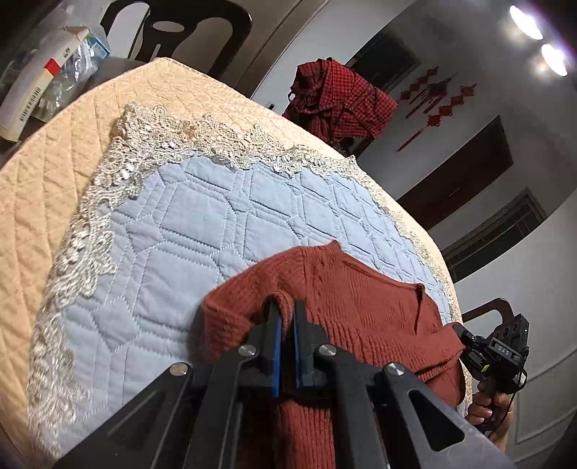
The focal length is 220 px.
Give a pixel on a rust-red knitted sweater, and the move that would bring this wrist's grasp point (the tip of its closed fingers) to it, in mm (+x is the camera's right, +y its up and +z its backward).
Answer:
[361,303], offset (72, -18, -68)

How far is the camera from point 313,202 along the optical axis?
0.821 ft

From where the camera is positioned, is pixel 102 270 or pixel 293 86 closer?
pixel 102 270

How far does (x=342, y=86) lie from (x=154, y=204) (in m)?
0.926

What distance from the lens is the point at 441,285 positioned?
0.420 meters

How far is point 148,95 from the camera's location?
182 mm

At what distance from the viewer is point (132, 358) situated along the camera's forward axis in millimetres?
82

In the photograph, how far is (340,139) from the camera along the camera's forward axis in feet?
2.971

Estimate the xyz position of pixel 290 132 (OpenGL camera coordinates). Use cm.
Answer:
(0.9, 18.9, -33.0)

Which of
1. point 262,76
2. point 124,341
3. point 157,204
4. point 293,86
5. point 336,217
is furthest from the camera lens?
point 293,86

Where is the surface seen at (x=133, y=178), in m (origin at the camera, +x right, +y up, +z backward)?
(-0.110, 0.051, -0.129)

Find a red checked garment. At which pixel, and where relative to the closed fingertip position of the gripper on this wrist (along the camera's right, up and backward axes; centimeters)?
[339,97], offset (22.6, 65.8, -62.0)

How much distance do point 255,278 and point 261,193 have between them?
0.097 metres

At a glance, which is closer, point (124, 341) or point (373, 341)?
point (124, 341)

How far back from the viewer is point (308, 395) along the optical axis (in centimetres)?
6.7

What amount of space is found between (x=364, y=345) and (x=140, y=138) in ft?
0.818

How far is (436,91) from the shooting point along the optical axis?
5.806 feet

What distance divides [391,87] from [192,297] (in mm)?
3793

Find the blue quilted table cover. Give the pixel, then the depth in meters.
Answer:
(202,231), 0.147 meters

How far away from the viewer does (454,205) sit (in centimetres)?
232.6
